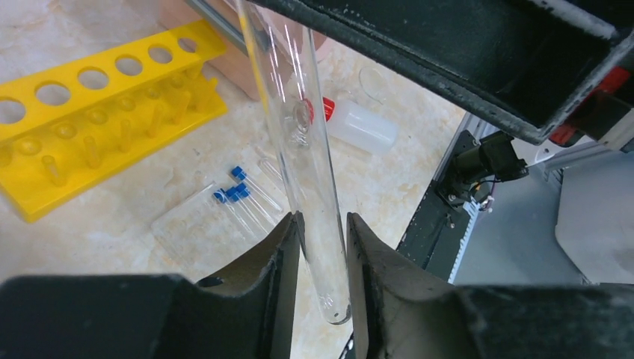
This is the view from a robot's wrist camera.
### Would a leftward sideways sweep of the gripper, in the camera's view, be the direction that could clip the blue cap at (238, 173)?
yes

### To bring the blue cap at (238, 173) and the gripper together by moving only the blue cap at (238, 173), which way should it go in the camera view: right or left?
right

